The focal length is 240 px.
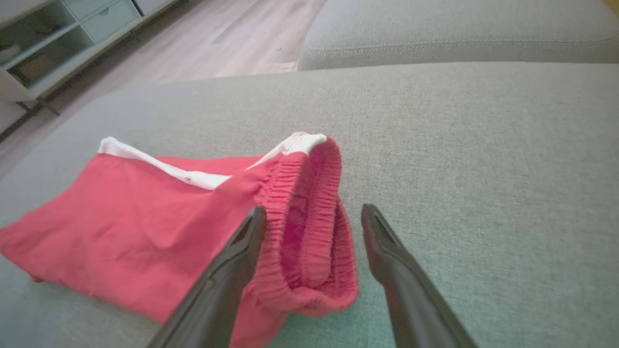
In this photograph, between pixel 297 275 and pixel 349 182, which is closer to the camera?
pixel 297 275

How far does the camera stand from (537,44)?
0.340 m

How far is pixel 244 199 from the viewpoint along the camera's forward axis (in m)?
0.140

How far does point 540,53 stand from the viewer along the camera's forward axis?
1.119 ft

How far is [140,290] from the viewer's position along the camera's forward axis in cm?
15.7

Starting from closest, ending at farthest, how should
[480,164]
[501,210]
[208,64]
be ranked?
[501,210] → [480,164] → [208,64]

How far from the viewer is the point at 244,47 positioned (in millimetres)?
1394

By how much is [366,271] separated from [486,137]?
0.150 m

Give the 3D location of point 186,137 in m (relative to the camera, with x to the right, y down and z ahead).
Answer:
(-0.143, -0.064, 0.274)

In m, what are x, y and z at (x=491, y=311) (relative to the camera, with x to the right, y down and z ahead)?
(0.098, 0.065, 0.125)

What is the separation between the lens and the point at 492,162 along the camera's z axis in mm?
175

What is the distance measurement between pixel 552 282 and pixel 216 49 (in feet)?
5.902

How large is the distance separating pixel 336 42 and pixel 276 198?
1.444ft

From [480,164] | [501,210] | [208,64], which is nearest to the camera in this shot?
[501,210]

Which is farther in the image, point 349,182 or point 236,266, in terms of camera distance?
point 349,182

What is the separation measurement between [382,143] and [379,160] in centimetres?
1.9

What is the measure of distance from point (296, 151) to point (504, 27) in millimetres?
454

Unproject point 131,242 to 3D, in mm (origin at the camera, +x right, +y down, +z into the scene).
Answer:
(-136, 38, 178)

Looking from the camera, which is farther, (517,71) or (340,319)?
(517,71)

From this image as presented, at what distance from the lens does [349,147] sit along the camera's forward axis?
21.0cm

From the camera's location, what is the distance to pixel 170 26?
6.645 feet

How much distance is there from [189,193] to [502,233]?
0.226 meters

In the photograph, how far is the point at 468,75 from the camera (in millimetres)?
256
